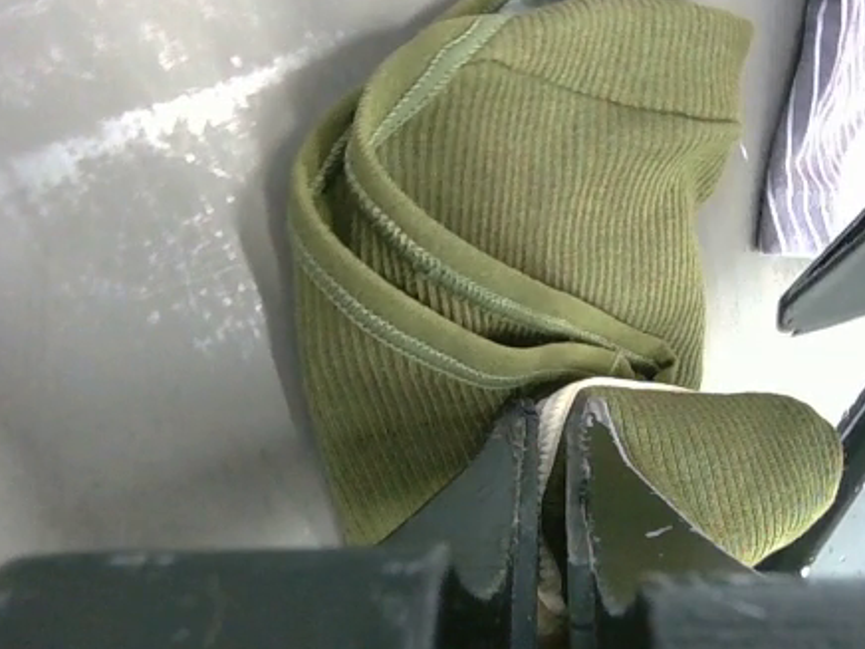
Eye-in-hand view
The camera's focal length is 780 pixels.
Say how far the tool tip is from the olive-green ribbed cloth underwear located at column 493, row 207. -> Roughly 4.2 centimetres.
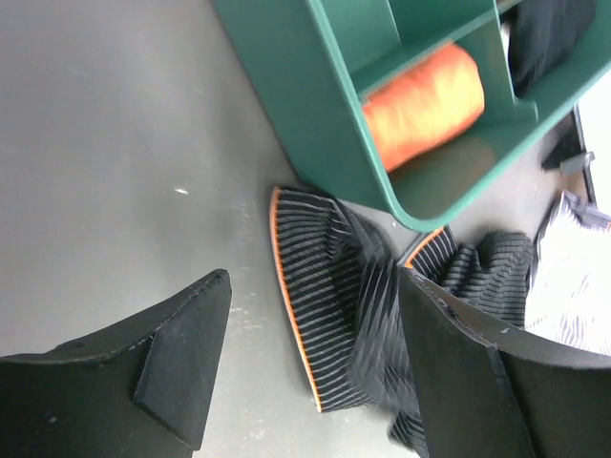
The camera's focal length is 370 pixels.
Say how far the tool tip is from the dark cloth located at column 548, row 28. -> Roughly 19.7 centimetres.
